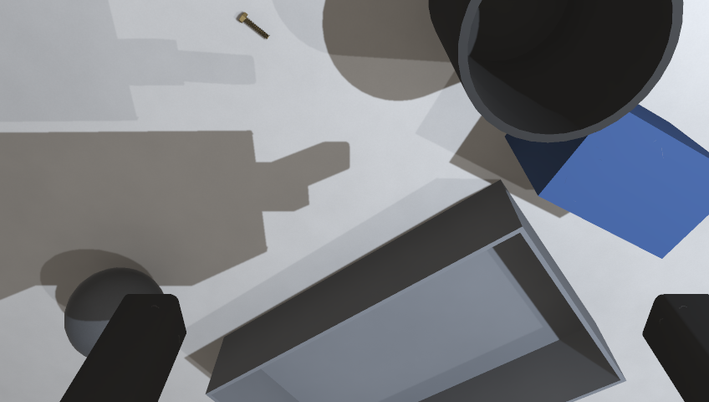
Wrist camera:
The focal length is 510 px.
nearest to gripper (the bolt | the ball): the bolt
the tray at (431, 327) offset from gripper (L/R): right 4 centimeters
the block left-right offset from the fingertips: right 10 centimeters
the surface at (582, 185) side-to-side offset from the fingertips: right 8 centimeters
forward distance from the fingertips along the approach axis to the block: 10 centimeters
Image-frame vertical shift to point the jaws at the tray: down
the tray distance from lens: 34 centimeters
